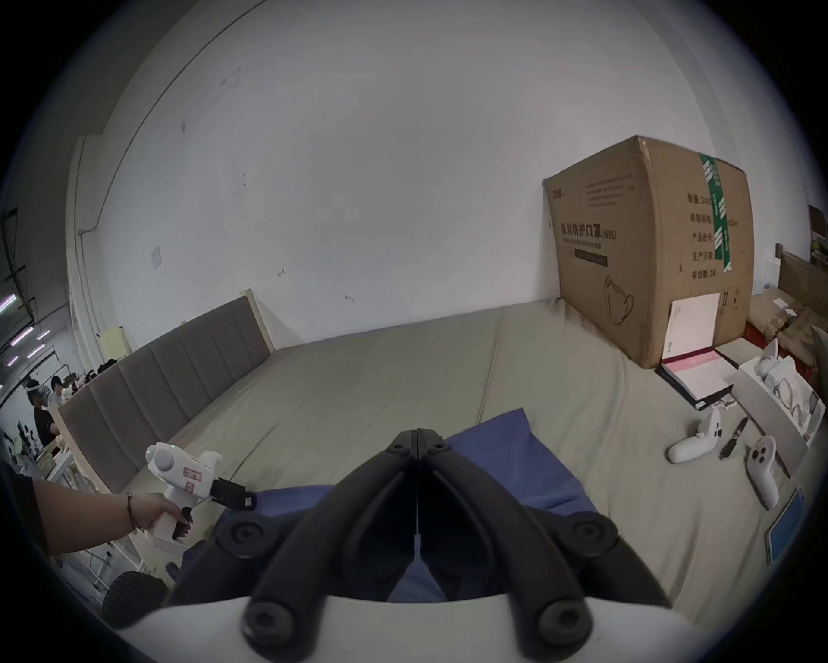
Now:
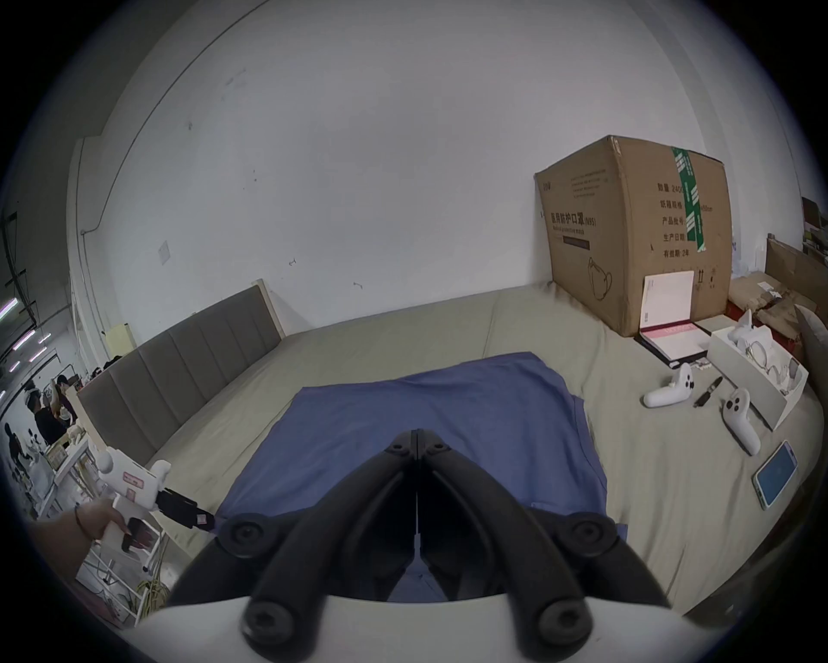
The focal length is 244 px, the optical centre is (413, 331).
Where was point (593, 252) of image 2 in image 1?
[611, 269]
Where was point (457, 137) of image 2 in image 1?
[459, 139]
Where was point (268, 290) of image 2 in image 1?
[257, 301]
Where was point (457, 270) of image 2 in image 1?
[458, 285]
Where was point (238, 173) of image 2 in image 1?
[228, 177]
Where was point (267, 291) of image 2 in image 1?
[255, 302]
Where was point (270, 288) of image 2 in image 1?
[259, 299]
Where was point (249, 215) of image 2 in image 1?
[238, 221]
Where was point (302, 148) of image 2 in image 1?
[294, 151]
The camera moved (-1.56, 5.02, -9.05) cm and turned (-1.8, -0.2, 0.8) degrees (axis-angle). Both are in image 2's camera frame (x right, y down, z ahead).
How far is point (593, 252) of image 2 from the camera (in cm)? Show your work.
Match in image 1: (611, 269)
Lens distortion: too large to triangulate
Depth by eye ≈ 58.2 cm
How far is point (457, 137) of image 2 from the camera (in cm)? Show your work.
Match in image 1: (459, 139)
Lens distortion: too large to triangulate
Depth by eye ≈ 84.3 cm
